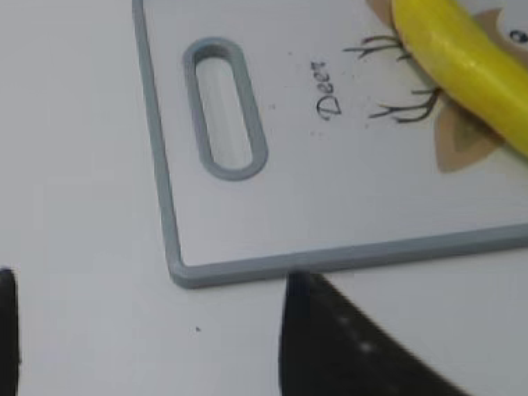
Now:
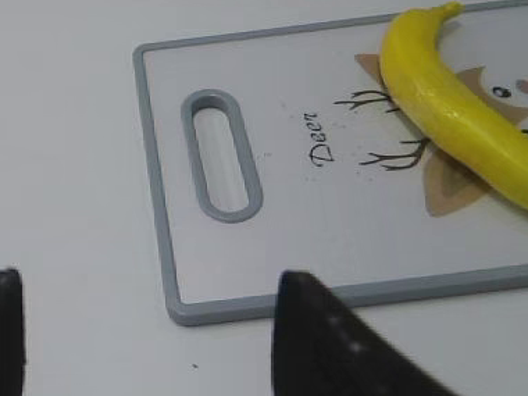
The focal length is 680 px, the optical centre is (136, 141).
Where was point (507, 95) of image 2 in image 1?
[525, 39]
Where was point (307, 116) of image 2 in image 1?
[315, 65]
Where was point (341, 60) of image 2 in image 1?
[351, 3]
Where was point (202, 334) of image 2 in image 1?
[205, 296]
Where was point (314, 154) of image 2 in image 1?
[321, 107]
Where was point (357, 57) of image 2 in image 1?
[368, 0]
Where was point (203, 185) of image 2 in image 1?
[206, 141]
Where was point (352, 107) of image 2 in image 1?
[361, 55]
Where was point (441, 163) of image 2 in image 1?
[453, 115]
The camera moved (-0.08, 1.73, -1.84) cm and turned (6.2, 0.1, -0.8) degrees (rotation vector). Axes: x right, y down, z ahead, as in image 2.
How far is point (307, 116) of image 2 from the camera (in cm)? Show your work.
In image 1: (315, 65)
Lens distortion: small
Corrected for the turn = (315, 65) rotated by (-6.2, -0.1, 0.8) degrees = (313, 141)
Parallax in y = 141 - 116 = 25 px
Pixels from centre = 141 - 141 = 0 px
Depth = (focal length * move down - pixels from centre * move ahead) / parallax = (680 * 1.73 - 0 * (-1.84)) / 25 = (1176.4 - 0) / 25 = 1176.4 / 25 = 47.1 cm
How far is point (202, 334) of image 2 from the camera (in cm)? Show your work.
In image 1: (205, 296)
Lens distortion: small
Corrected for the turn = (205, 296) rotated by (-6.2, -0.1, 0.8) degrees = (203, 377)
Parallax in y = 377 - 334 = 43 px
Pixels from centre = 377 - 141 = 236 px
Depth = (focal length * move down - pixels from centre * move ahead) / parallax = (680 * 1.73 - 236 * (-1.84)) / 43 = (1176.4 - (-434.24)) / 43 = 1610.64 / 43 = 37.5 cm
